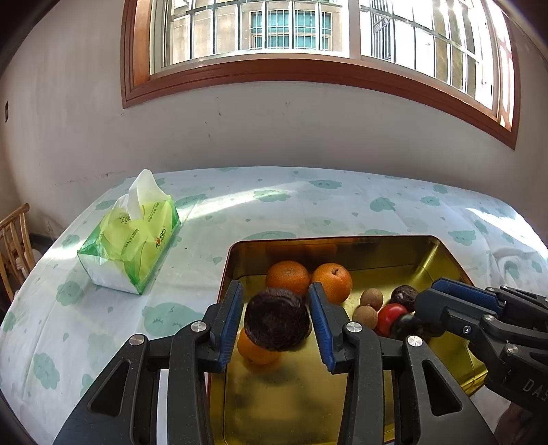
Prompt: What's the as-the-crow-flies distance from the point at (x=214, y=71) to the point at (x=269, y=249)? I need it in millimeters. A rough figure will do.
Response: 542 millimeters.

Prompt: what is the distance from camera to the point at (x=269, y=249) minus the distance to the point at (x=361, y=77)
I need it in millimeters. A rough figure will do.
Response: -215 millimeters.

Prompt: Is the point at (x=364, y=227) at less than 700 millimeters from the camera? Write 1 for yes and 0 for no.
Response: 1

